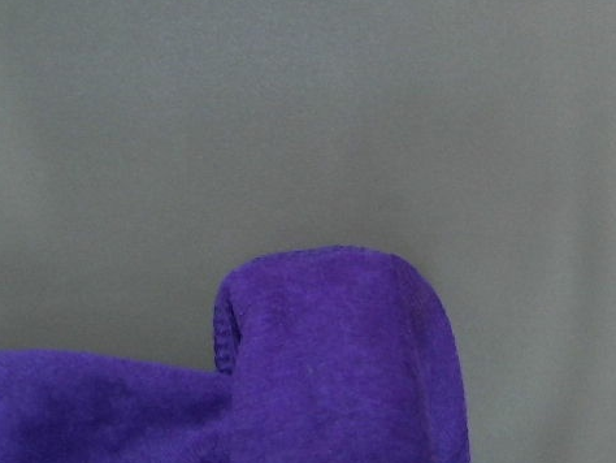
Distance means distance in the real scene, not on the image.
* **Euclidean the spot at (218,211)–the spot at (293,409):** 67 millimeters.
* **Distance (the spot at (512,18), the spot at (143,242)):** 129 millimeters.
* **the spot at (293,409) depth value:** 144 millimeters.
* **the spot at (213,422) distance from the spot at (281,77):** 101 millimeters.
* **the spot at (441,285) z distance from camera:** 193 millimeters.
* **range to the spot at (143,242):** 181 millimeters.
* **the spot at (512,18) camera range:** 185 millimeters.
